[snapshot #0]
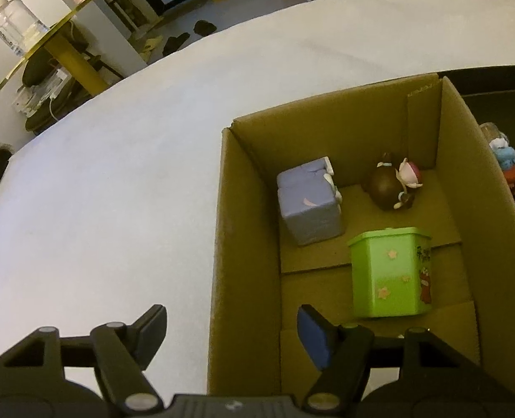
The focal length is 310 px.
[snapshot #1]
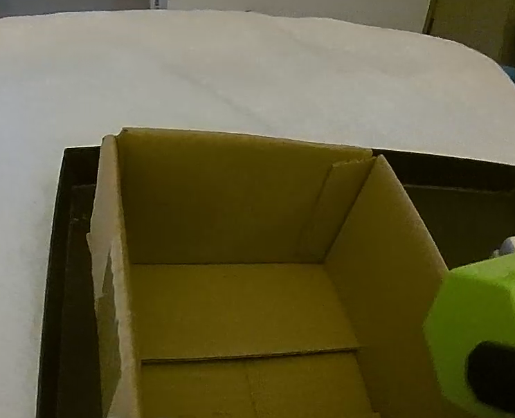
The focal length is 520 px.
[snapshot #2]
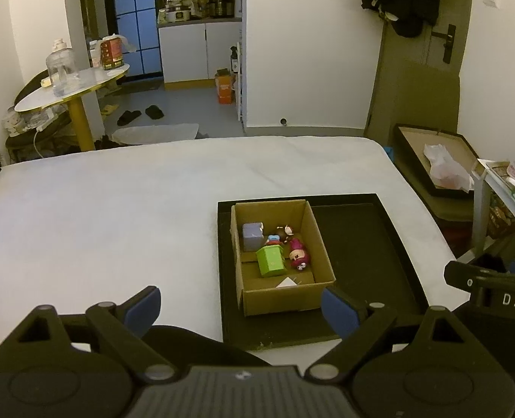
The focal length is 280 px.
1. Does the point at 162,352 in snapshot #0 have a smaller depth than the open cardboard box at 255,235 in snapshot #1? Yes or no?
yes
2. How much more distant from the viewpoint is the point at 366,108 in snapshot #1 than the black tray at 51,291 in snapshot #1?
26.1 cm
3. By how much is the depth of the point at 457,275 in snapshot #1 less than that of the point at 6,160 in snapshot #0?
73.1 cm
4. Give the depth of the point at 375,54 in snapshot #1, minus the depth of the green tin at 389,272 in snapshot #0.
49.7 cm
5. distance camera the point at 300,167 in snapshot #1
27.8 cm
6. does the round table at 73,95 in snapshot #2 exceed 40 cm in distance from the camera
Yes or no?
yes
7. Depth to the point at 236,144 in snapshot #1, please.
26.0 cm
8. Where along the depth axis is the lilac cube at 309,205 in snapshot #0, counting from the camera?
20.5 cm
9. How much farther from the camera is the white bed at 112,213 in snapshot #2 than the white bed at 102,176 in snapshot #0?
21.6 cm
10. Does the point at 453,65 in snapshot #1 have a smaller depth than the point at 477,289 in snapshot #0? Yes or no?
no
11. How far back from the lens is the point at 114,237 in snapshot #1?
19.1 cm
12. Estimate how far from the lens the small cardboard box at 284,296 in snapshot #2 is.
43.2 cm
